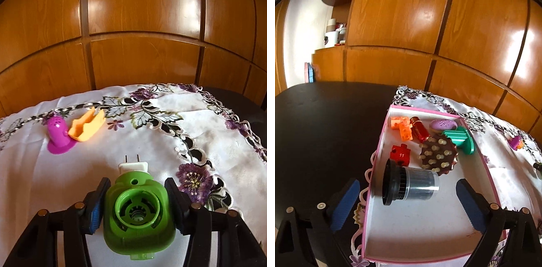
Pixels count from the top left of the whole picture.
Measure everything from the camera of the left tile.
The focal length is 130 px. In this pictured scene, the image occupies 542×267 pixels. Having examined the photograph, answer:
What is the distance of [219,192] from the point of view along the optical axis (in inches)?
4.42

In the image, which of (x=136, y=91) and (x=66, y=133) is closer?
(x=66, y=133)

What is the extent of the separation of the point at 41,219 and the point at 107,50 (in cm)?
40.3

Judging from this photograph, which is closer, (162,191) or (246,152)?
(162,191)

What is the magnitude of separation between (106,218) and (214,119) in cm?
25.7

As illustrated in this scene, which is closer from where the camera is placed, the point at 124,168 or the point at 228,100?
the point at 124,168

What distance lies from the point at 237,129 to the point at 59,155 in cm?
32.8

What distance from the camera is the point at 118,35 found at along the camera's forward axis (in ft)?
0.979

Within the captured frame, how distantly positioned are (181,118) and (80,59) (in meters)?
0.325

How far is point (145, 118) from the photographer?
22.7 cm

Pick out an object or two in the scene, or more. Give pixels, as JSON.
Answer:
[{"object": "white embroidered cloth", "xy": [23, 178]}]

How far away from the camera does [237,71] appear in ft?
1.405

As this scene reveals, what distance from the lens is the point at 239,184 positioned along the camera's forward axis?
118 mm

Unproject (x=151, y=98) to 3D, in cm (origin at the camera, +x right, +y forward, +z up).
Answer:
(3.9, 28.3, 7.8)

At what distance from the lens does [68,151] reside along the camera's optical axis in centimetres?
17.2

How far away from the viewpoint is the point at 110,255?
7.5 centimetres

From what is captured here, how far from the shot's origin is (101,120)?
8.28 inches

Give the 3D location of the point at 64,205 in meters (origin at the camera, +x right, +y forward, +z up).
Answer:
(-0.076, 0.110, -0.075)
